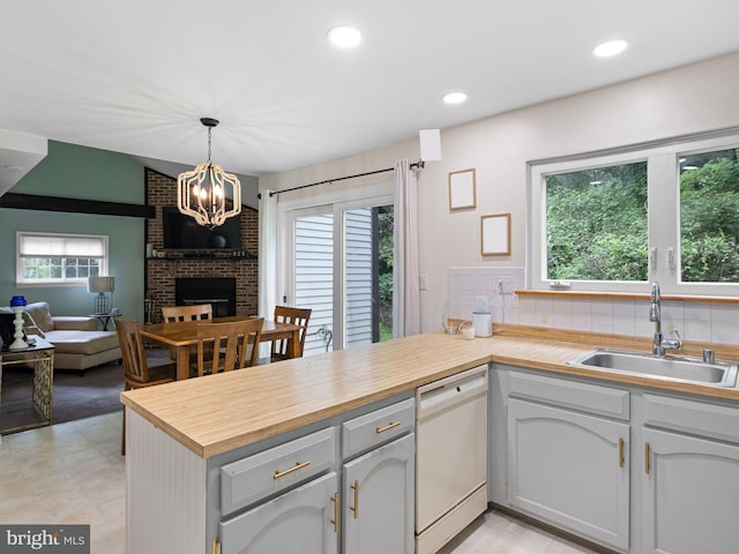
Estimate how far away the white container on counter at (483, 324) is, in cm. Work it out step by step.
Edge pixels: (482, 312), (482, 337)
Physical size ~ 16.4 cm
Size in pixels = 337 - 312 = 25 px
Focal length ~ 420 px
Depth = focal length * physical size / size in pixels = 420 * 16.4 / 25 = 275.5 cm
